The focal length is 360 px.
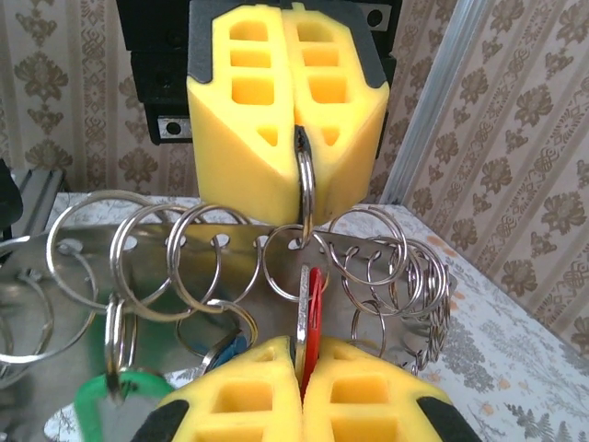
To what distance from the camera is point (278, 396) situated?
0.210ft

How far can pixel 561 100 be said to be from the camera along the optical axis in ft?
1.928

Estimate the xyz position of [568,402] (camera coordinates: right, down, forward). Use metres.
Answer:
(0.333, 0.223, 0.437)

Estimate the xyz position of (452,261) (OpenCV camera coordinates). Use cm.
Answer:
(29.6, 7.7, 68.3)

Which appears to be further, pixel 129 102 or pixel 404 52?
pixel 404 52

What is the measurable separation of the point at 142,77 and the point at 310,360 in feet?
0.379

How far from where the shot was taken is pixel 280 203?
7.9 centimetres

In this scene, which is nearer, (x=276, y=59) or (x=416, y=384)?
(x=416, y=384)

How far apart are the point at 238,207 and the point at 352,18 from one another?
2.64 inches

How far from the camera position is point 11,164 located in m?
0.593

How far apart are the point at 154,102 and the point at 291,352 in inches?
4.28

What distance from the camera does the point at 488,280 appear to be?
0.652 metres

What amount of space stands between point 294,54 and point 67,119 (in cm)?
63.5

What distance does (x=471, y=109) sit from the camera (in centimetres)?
74.3

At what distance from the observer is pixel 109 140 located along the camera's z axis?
2.065 ft

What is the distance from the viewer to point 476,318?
21.36 inches

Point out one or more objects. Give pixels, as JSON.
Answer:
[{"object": "keyring", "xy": [304, 193]}, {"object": "red key", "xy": [314, 296]}]
